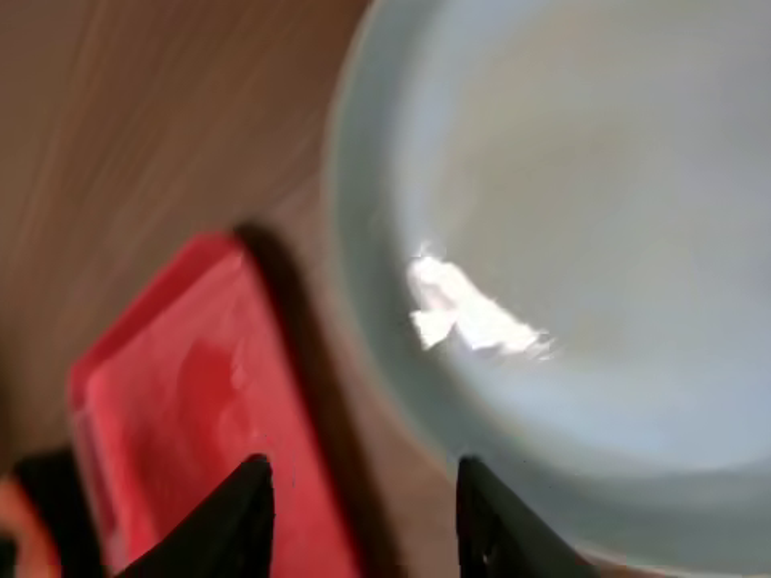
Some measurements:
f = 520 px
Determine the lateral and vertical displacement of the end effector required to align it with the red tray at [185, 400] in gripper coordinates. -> Move the gripper 127 mm to the left and 152 mm down.
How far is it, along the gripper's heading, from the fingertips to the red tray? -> Something like 225 mm.
